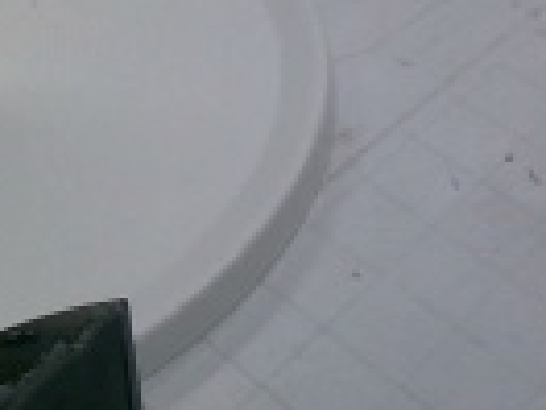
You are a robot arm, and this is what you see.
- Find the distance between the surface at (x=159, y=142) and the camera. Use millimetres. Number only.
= 239
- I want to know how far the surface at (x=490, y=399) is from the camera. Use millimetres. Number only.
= 189
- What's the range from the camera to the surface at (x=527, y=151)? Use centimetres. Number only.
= 23.5
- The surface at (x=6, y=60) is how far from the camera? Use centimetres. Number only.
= 26.6
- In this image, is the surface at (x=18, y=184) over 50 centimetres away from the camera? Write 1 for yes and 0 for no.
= 0
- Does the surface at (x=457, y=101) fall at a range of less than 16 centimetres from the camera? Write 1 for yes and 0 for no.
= 0
